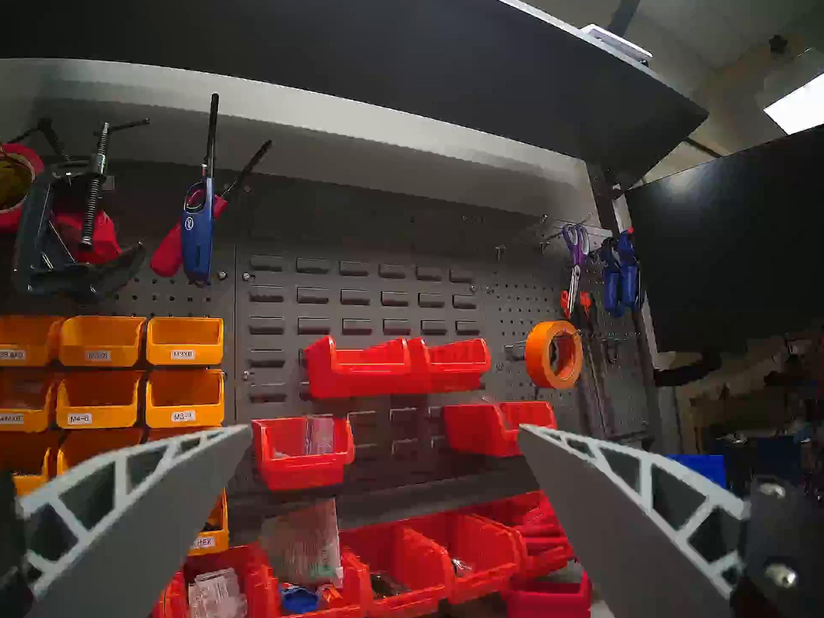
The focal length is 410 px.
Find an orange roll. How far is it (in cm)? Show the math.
Pixel: (540, 363)
Endpoints: (553, 321), (553, 388)
Size in pixels = 388 - 321 = 67 px
Real size ≈ 11.3 cm
Distance = focal length · real size / size in pixels = 410 · 11.3 / 67 = 69.1 cm
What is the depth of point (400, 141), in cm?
95.4
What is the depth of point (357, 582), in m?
0.427
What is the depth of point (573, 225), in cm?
83.6
